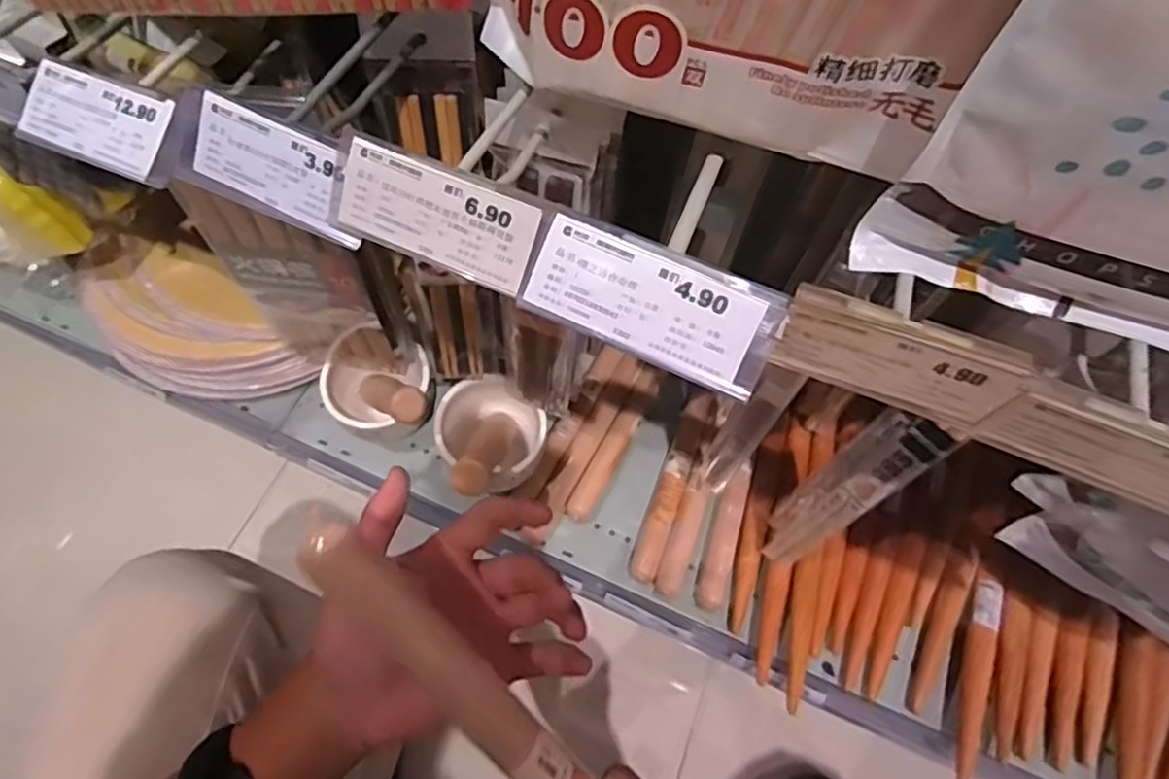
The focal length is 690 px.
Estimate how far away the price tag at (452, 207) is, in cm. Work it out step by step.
Opposite edges: (342, 175), (531, 254)
Physical size ≈ 8.7 cm
Apparent size = √((531 − 342)² + (254 − 175)²) = 205 px
Distance from the camera = focal length × physical size / apparent size = 690 × 8.7 / 205 = 29.3 cm
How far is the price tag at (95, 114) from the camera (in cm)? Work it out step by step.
Opposite edges: (26, 97), (163, 143)
Physical size ≈ 7.1 cm
Apparent size = √((163 − 26)² + (143 − 97)²) = 145 px
Distance from the camera = focal length × physical size / apparent size = 690 × 7.1 / 145 = 33.8 cm
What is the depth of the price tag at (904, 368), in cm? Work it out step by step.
Opposite edges: (787, 310), (1019, 395)
Physical size ≈ 9.4 cm
Apparent size = √((1019 − 787)² + (395 − 310)²) = 247 px
Distance from the camera = focal length × physical size / apparent size = 690 × 9.4 / 247 = 26.3 cm
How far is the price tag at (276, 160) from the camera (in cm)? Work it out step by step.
Opposite edges: (192, 163), (360, 240)
Physical size ≈ 8.4 cm
Apparent size = √((360 − 192)² + (240 − 163)²) = 185 px
Distance from the camera = focal length × physical size / apparent size = 690 × 8.4 / 185 = 31.3 cm
